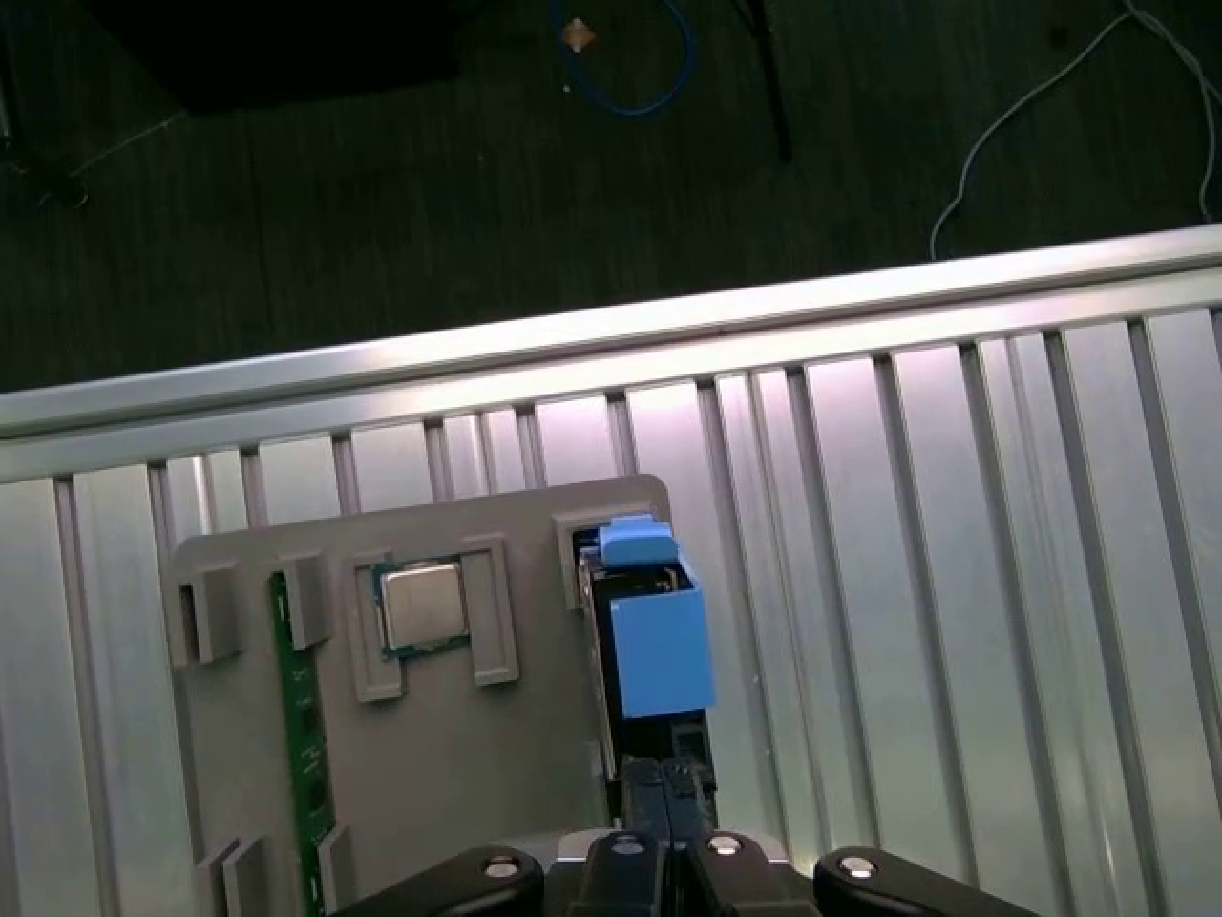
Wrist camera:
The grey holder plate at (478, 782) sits 12.2 in from the camera.
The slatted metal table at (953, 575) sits 12.9 in from the camera.
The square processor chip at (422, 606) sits 11.9 in from the camera.
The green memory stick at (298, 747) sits 11.3 in from the camera.
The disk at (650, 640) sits 6.5 in from the camera.
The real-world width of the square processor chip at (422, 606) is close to 1.3 in.
